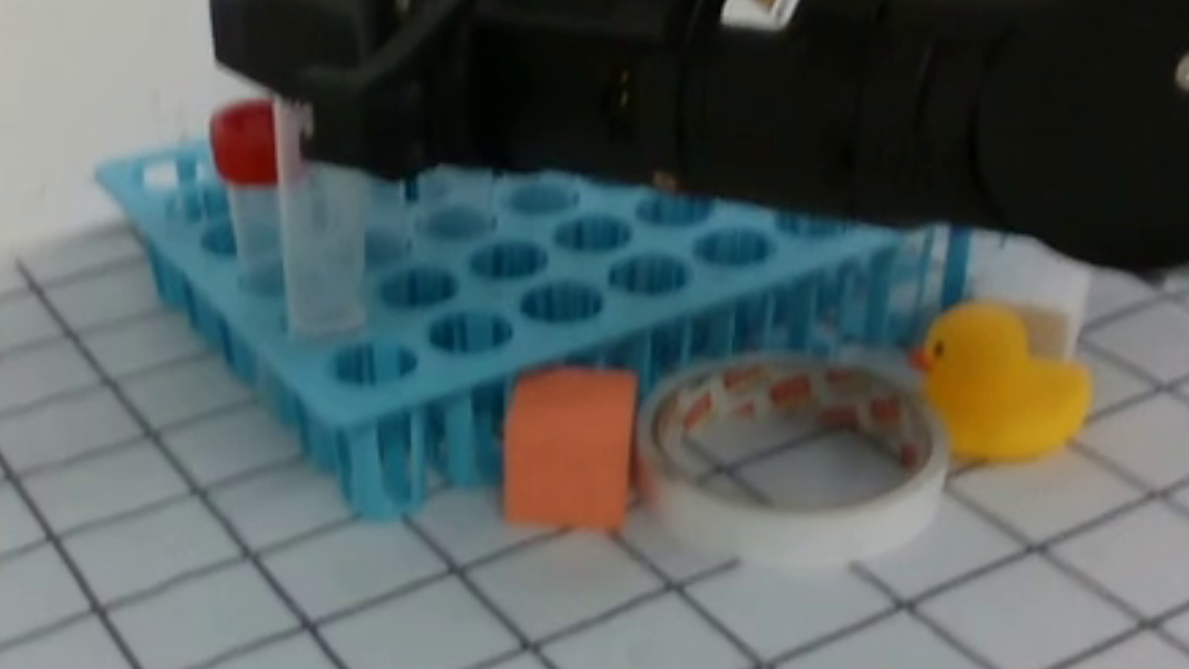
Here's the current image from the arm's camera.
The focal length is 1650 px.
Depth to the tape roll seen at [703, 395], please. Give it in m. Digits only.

0.535

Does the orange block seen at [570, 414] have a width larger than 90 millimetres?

no

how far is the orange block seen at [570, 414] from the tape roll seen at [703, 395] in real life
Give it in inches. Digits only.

2.8

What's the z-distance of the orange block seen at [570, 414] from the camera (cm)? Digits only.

48.2

